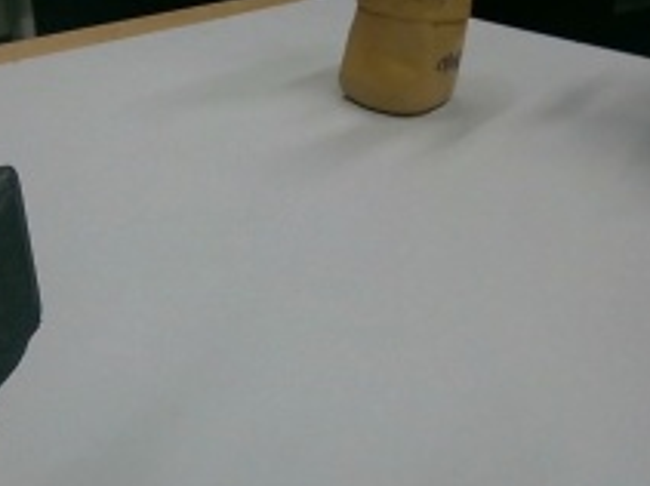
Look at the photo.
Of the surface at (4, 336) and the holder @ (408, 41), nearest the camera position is the surface at (4, 336).
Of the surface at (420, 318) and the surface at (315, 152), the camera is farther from the surface at (315, 152).
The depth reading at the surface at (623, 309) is 0.270 m.
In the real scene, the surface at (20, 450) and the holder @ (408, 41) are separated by 0.306 m, point to point.
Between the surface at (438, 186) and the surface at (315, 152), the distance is 0.071 m.
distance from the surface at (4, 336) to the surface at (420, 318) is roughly 0.194 m
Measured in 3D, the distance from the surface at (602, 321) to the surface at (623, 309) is 0.016 m.
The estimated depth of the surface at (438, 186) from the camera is 0.347 m.
